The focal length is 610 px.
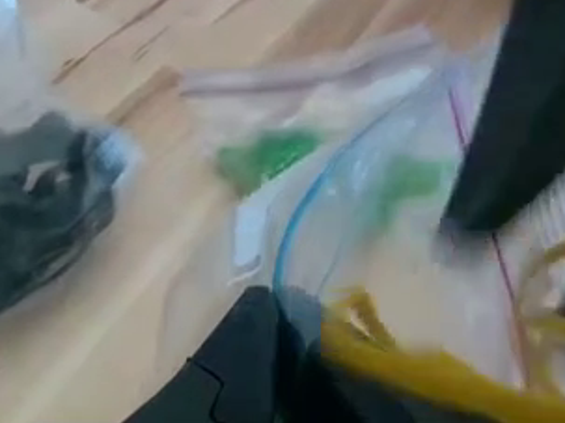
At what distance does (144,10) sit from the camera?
411 mm

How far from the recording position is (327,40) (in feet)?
1.406

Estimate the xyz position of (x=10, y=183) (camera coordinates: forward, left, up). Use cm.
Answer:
(24.2, 11.5, 1.2)

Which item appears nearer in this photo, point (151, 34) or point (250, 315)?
point (250, 315)

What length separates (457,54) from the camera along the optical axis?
1.452 feet

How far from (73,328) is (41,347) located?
0.052 feet

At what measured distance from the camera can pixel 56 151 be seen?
0.261 m

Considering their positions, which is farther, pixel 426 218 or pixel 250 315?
pixel 426 218

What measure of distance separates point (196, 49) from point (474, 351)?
24.8cm

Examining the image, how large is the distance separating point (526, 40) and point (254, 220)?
8.90 inches

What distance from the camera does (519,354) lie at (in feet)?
0.999

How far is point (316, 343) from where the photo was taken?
0.271 feet

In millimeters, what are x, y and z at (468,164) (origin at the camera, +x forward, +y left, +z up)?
(101, -29, 7)

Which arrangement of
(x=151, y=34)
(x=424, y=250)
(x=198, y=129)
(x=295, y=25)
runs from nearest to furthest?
(x=424, y=250) → (x=198, y=129) → (x=151, y=34) → (x=295, y=25)

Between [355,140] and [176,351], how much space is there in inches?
6.66

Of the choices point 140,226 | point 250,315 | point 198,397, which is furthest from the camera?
point 140,226

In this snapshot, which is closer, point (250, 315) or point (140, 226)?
point (250, 315)

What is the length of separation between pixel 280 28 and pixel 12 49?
0.194 m

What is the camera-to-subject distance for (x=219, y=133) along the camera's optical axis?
35.4cm

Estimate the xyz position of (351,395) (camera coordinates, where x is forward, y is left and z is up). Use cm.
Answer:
(6.9, -0.7, -2.1)

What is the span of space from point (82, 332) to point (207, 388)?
21.4 centimetres

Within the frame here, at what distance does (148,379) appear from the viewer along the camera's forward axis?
256mm

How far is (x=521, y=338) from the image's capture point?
30.9 cm
